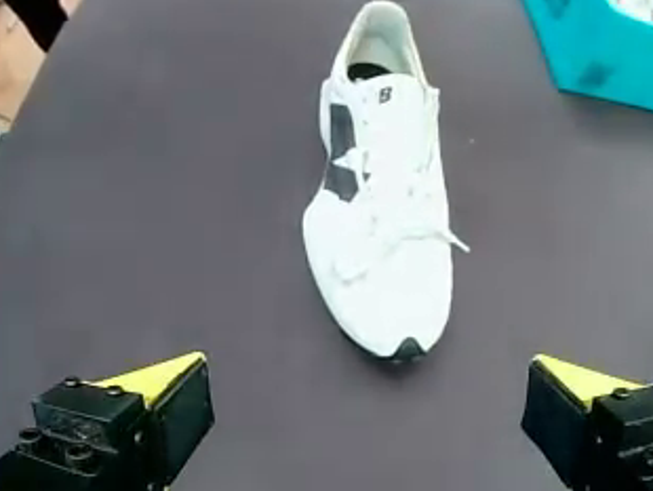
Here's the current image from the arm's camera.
Prompt: Suppose you list the objects from nearest to farthest relative to the camera. Is the shoebox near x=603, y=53 listed later than the sneaker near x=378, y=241?
Response: Yes

Prompt: Is the shoebox closer to the left or right edge of the photo?
Response: Right

Prompt: If the gripper were directly over the shoebox but should be over the sneaker, which way should it shift to correct the error, left or right?
Response: Left

